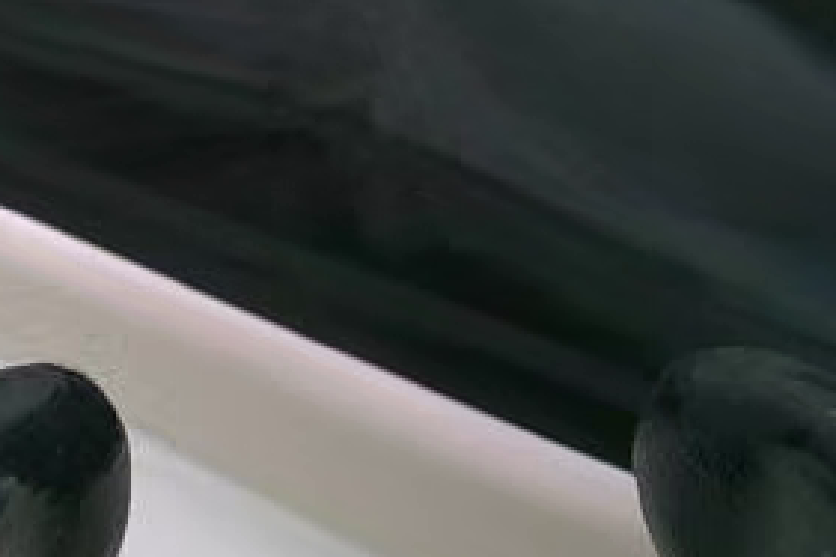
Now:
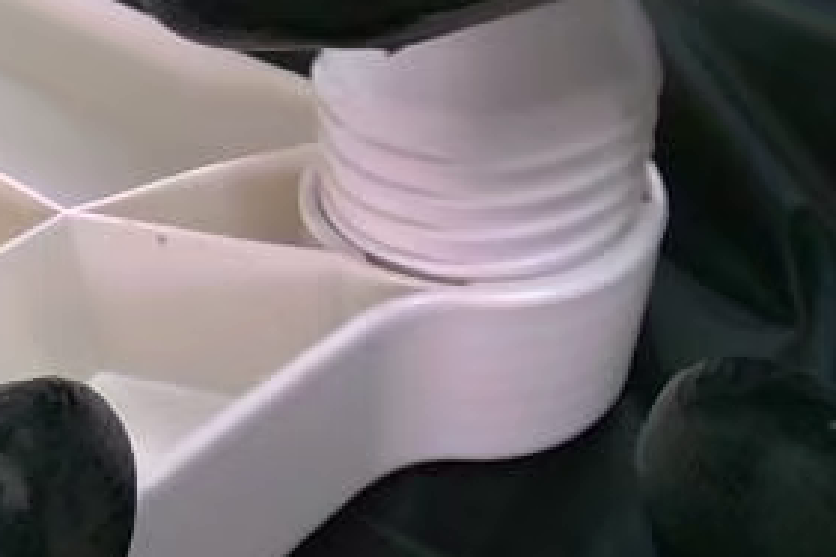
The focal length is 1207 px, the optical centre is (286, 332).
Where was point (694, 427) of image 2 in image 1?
on the gripper
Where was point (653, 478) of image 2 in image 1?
on the gripper
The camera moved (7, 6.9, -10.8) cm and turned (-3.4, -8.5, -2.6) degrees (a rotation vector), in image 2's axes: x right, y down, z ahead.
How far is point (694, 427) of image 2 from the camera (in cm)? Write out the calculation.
In image 1: it moves with the camera, so can't triangulate
Depth ≈ 9.2 cm
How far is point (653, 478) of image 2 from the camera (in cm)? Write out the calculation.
In image 1: it moves with the camera, so can't triangulate
Depth ≈ 10.1 cm
